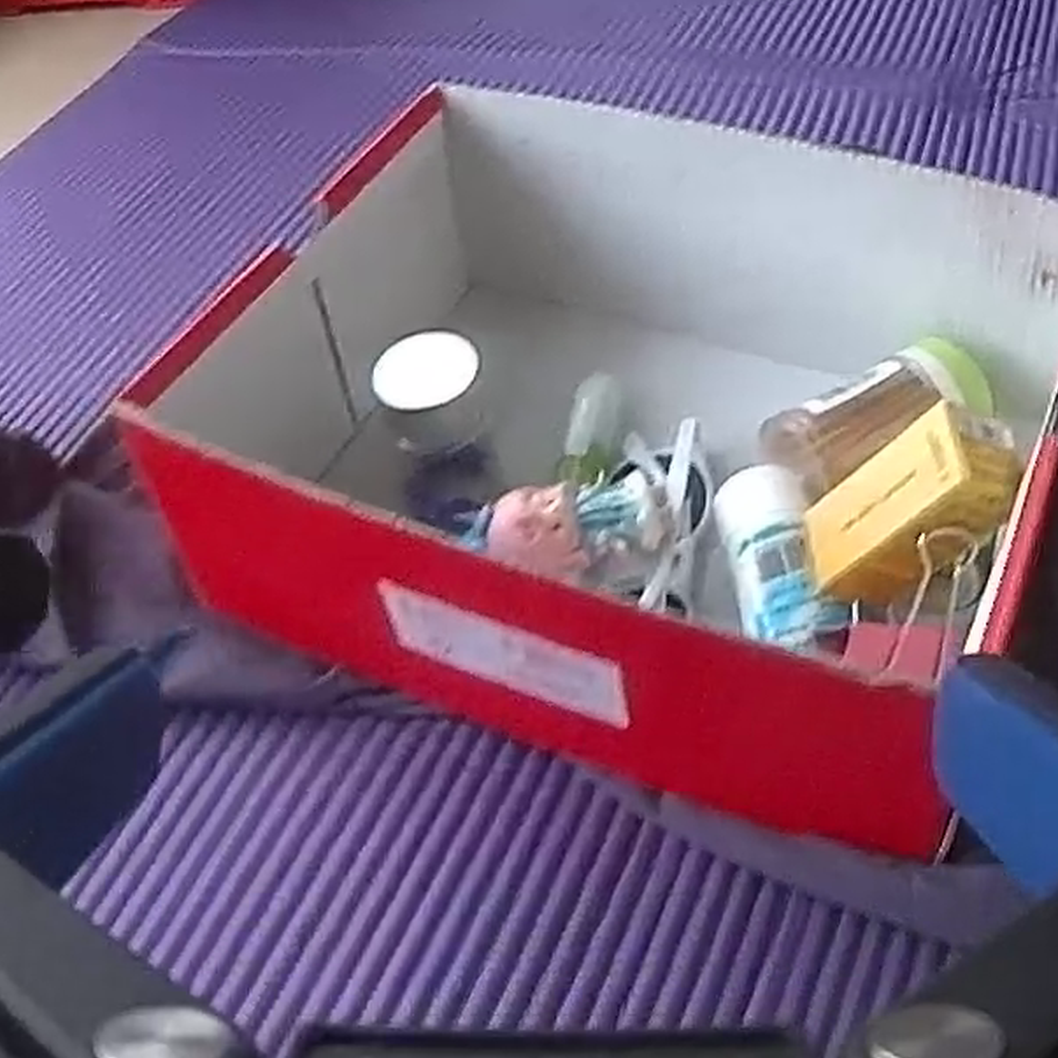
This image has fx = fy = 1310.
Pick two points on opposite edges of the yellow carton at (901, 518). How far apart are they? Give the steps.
Actual size ≈ 7.7 cm
Edges: (820, 584), (1008, 434)
Size in pixels = √((1008 - 820)² + (584 - 434)²) = 241 px
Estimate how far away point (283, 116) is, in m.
0.814
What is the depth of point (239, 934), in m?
0.386
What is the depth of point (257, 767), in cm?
43.7
